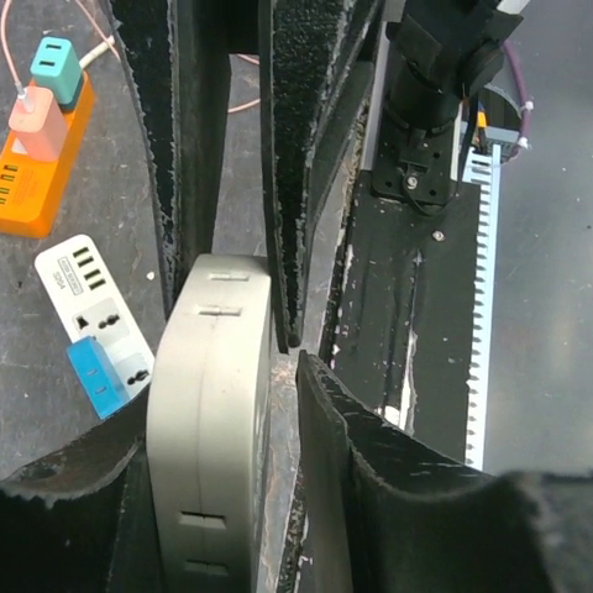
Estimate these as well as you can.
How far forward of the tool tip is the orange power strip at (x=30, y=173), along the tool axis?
~11.2 inches
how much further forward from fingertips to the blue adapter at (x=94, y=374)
~3.8 inches
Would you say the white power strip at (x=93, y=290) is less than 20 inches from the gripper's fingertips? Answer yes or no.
yes
